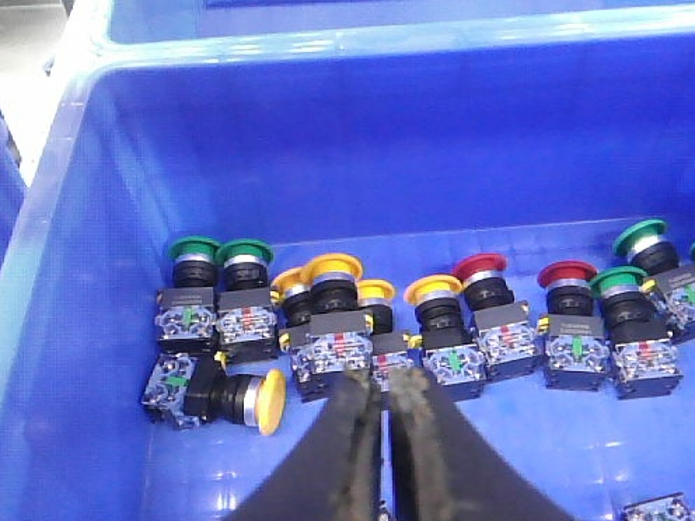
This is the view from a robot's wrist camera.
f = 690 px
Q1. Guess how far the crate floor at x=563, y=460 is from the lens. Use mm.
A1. Roughly 396 millimetres from the viewpoint.

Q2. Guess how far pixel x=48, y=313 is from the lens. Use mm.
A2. Roughly 301 millimetres from the viewpoint.

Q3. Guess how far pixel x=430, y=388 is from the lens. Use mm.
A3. Roughly 104 millimetres from the viewpoint.

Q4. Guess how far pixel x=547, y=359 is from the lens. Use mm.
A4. Roughly 412 millimetres from the viewpoint.

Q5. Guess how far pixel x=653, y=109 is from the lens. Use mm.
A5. Roughly 420 millimetres from the viewpoint.

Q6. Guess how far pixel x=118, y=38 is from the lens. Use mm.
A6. Roughly 431 millimetres from the viewpoint.

